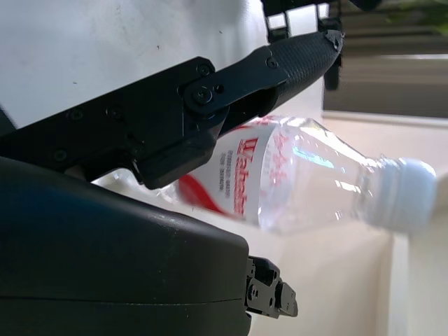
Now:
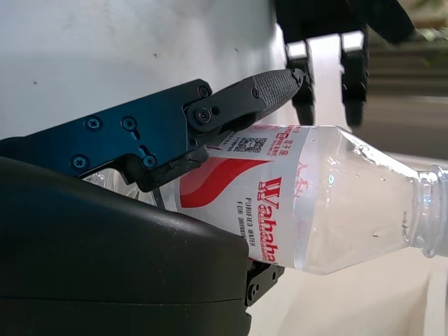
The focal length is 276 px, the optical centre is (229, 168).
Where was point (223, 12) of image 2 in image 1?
out of view
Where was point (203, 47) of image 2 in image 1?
[191, 32]
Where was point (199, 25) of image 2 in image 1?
[186, 13]
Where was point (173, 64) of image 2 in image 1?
[168, 51]
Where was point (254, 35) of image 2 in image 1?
[232, 15]
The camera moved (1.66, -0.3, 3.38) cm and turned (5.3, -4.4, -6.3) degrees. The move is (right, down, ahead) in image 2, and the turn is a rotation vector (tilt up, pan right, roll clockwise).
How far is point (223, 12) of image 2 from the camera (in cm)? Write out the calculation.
Same point in image 1: out of view, so can't triangulate
Estimated depth: about 20.8 cm
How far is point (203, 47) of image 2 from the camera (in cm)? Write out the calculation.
Same point in image 1: (191, 32)
Lens distortion: small
With the camera's turn undone = (191, 32) rotated by (-5.3, 4.4, 6.3) degrees = (227, 61)
Disparity in x = 227 - 203 = 24 px
Pixels from centre = 227 - 229 = -2 px
Depth = (focal length * move right - pixels from centre * move ahead) / disparity = (276 * 1.66 - (-2) * 3.38) / 24 = (458.16 - (-6.76)) / 24 = 464.92 / 24 = 19.4 cm
